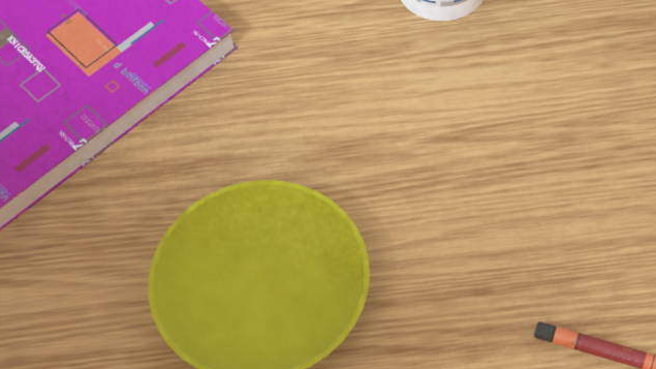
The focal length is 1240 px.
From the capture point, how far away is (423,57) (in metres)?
0.791

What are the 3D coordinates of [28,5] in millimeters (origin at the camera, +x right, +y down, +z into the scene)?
(-196, -117, 813)

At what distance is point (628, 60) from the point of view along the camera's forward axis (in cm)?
77.7

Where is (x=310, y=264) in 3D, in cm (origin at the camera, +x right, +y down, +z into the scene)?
(-1.0, 4.6, 71.9)

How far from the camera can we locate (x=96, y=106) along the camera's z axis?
76.8cm

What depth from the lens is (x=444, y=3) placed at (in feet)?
2.588

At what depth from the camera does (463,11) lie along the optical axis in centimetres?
80.0

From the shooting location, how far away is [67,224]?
750 millimetres

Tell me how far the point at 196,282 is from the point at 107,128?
0.119 m

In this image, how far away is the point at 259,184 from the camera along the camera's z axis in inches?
28.54

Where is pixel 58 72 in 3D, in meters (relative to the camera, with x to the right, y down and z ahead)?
(-0.170, -0.070, 0.784)

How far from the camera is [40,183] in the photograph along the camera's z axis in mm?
752

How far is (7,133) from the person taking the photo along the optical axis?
2.504ft
